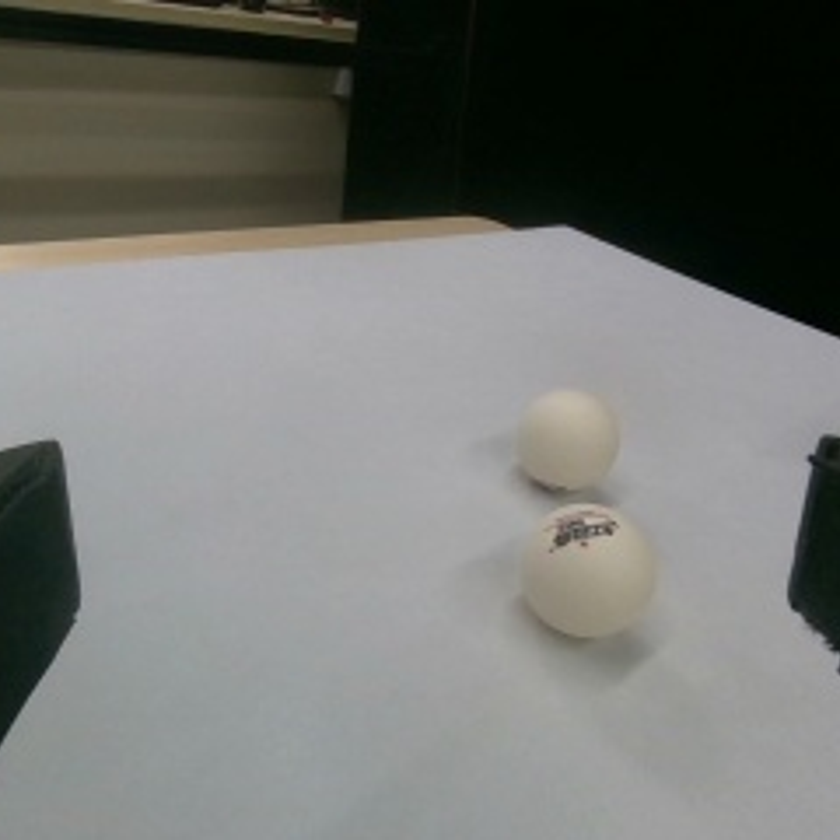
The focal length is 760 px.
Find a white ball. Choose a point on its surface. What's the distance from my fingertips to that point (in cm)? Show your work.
Where the fingertips would meet: at (422, 470), depth ≈ 11.4 cm
White ball: at (589, 558), depth ≈ 21.5 cm
Forward = object depth − fingertip depth = 21.5 − 11.4 = 10.1 cm
Right of the fingertips ≈ 5.6 cm
Down from the fingertips ≈ 3.1 cm
Straight-line distance = √(forward² + right² + down²) = √(10.1² + 5.6² + 3.1²) = 12.0 cm
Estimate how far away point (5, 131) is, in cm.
139.8
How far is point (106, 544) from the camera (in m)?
0.239
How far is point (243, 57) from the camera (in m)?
1.517
